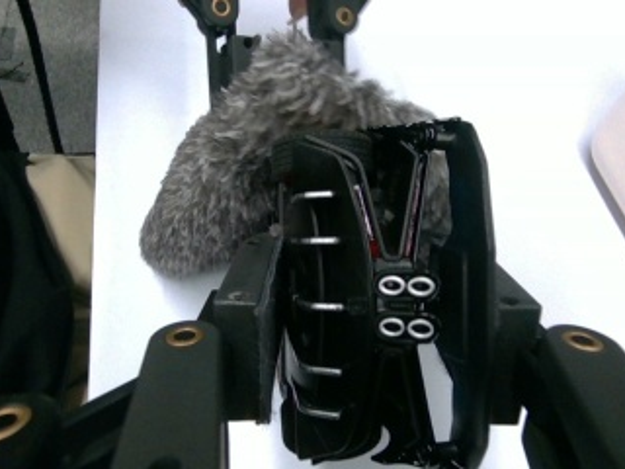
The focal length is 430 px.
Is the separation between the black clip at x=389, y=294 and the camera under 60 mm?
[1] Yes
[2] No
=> 2
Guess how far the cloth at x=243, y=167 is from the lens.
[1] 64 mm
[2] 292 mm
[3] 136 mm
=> 3
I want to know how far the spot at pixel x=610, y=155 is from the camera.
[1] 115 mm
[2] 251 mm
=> 2
